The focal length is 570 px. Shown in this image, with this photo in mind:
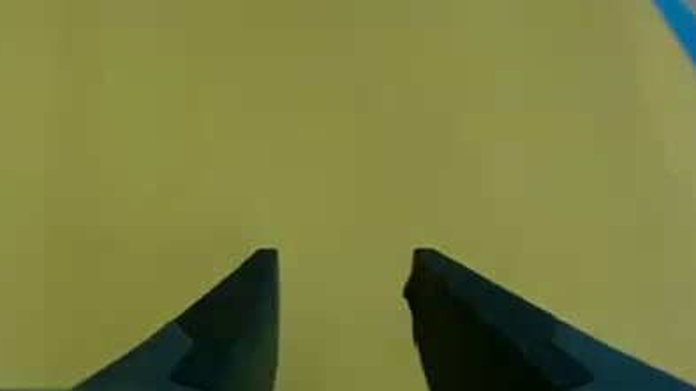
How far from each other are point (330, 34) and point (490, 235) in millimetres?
66

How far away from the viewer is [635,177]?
136 mm

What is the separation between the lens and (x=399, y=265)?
5.30 inches

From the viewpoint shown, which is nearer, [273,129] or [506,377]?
[506,377]

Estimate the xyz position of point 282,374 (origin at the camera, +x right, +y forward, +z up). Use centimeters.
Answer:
(-1.5, 13.1, -4.1)

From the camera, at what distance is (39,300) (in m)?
0.140

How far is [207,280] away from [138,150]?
4.0cm

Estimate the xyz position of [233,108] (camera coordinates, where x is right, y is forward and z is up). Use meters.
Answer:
(-0.030, 0.147, 0.023)

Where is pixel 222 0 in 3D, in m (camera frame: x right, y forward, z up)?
(-0.035, 0.155, 0.054)

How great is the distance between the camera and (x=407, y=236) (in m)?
0.136

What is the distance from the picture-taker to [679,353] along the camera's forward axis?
0.122 m

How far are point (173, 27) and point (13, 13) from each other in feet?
0.171

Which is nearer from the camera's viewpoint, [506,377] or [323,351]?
[506,377]

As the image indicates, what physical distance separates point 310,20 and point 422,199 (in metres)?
0.057

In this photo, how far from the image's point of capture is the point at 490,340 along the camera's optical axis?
75mm

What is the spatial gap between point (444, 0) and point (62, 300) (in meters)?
0.125

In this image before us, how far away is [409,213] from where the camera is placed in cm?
13.7

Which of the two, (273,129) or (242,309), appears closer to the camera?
(242,309)

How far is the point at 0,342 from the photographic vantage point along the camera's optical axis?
138mm

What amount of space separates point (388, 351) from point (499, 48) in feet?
0.259

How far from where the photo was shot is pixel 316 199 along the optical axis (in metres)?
0.140
